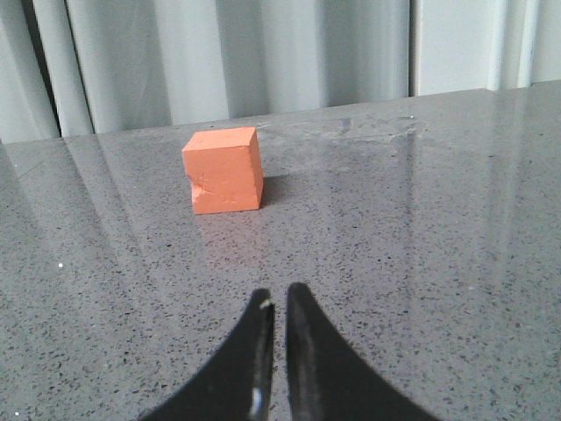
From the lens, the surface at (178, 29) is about 0.665 m away.
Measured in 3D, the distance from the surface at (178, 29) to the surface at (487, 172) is 0.493 m.
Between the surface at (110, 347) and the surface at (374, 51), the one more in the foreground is the surface at (110, 347).
